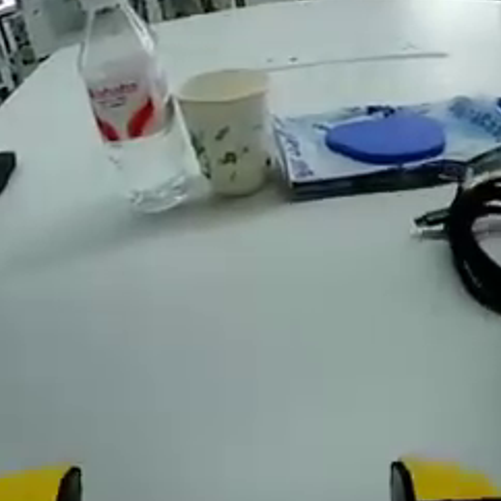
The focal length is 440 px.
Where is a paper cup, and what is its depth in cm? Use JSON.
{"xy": [226, 104], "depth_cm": 26.4}
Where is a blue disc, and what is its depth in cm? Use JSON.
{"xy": [396, 139], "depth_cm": 32.6}
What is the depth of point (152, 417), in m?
0.199
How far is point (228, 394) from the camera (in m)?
0.202
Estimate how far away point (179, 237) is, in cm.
29.6
